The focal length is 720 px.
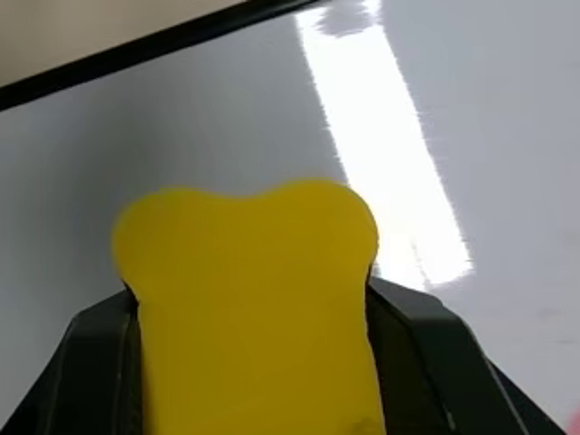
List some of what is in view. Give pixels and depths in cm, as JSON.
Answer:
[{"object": "yellow eraser", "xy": [261, 414], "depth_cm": 8.5}]

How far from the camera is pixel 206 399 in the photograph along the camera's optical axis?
0.280 feet

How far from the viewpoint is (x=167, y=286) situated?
0.092 metres

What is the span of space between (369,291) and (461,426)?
1.17 inches

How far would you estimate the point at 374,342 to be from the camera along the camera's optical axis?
9.2cm

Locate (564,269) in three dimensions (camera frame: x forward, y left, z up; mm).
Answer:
(112, -40, -8)

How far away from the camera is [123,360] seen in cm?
7.8

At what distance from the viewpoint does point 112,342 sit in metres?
0.080

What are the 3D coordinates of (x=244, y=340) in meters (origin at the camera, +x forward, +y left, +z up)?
(0.089, 0.006, -0.015)

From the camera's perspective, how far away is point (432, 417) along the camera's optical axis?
0.072m

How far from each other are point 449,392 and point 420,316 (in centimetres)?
1.5

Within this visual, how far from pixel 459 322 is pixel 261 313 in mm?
24

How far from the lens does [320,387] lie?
0.285ft

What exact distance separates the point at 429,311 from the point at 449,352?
0.012m

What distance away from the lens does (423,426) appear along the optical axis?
2.95 inches
